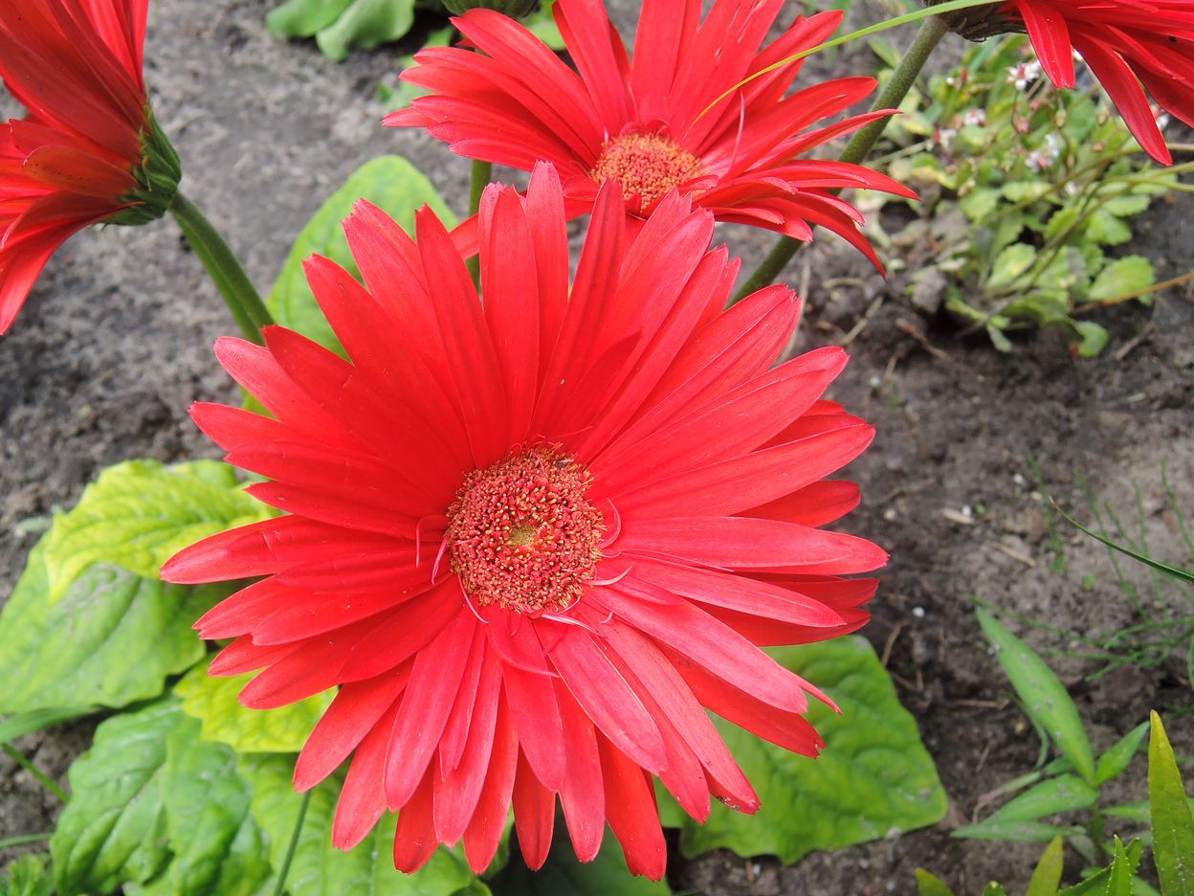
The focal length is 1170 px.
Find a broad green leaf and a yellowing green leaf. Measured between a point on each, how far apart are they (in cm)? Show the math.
Broad green leaf: at (843, 773), depth ≈ 22.5 cm
Yellowing green leaf: at (91, 640), depth ≈ 22.6 cm
Gap in the image plane ≈ 14.7 cm
Depth gap = 22.6 − 22.5 = 0.1 cm
Distance = √(gap in the image plane² + depth gap²) = √(14.7² + 0.1²) = 14.7 cm
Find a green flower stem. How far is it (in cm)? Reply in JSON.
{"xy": [859, 143], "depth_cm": 17.9}
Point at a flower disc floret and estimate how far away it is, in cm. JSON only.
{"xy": [524, 532], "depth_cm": 18.7}
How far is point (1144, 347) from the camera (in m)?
0.272
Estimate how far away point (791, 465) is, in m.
0.159
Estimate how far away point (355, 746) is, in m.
0.153
